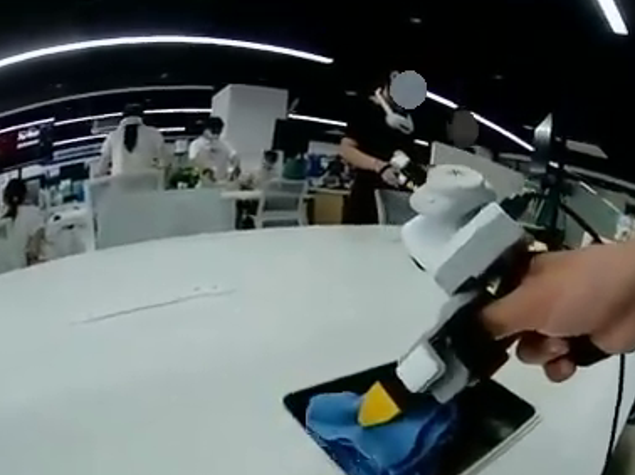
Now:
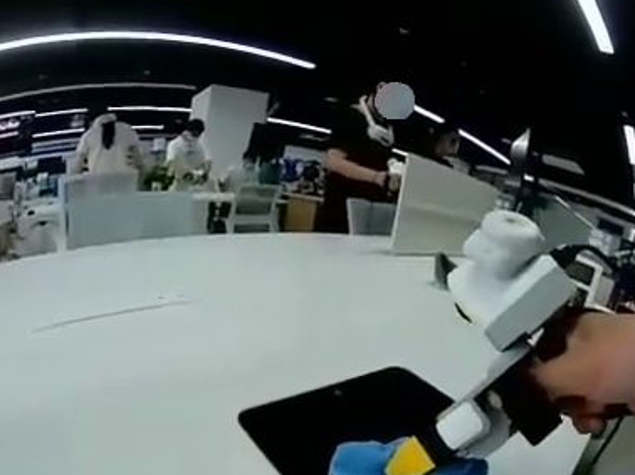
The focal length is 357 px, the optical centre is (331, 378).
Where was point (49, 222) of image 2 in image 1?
[77, 225]
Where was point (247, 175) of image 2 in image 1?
[271, 171]
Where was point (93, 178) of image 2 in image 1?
[117, 180]
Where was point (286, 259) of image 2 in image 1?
[316, 251]
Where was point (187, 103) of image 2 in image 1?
[207, 103]
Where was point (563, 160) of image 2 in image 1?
[586, 145]
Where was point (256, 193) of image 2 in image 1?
[283, 189]
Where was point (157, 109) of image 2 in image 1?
[177, 111]
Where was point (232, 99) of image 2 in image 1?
[252, 97]
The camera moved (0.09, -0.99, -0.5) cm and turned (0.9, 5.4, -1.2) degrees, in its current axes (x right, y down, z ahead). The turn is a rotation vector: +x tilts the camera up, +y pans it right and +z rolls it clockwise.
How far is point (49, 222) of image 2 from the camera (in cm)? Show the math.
Same point in image 1: (77, 225)
Lens distortion: too large to triangulate
Depth by eye ≈ 156.9 cm
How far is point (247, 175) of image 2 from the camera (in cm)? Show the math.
Same point in image 1: (271, 171)
Lens distortion: too large to triangulate
Depth by eye ≈ 339.0 cm
